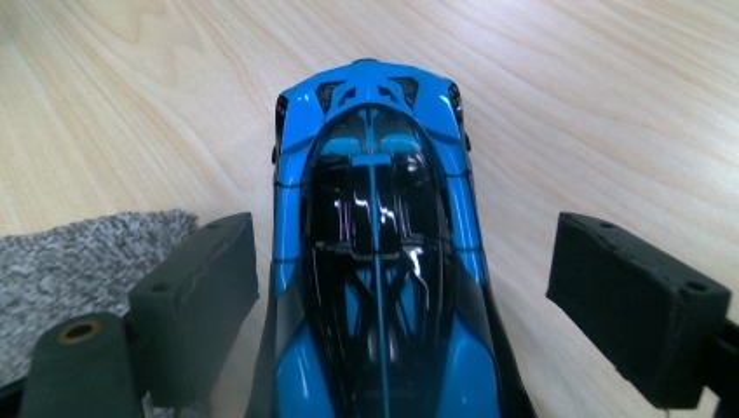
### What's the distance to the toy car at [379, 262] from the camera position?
Looks like 8.8 centimetres.

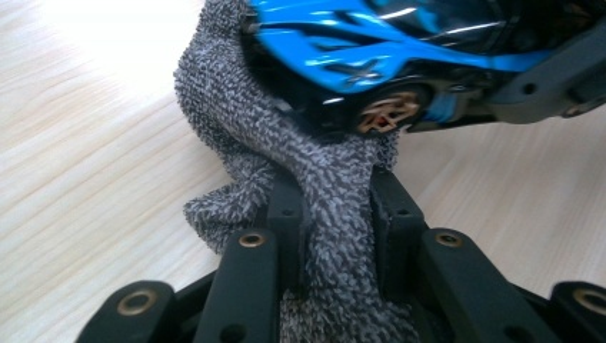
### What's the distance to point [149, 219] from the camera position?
Looks like 14.8 centimetres.

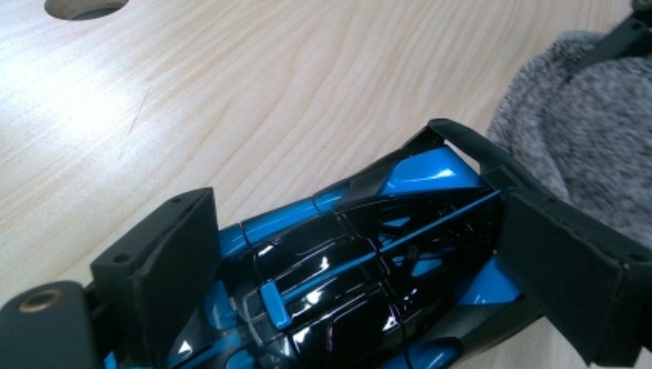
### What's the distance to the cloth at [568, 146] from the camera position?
Looks like 13.2 centimetres.

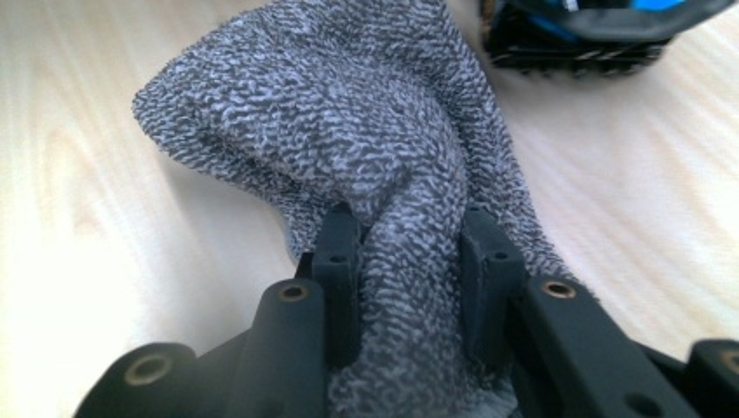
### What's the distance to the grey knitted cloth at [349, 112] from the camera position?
Looks like 9.0 centimetres.

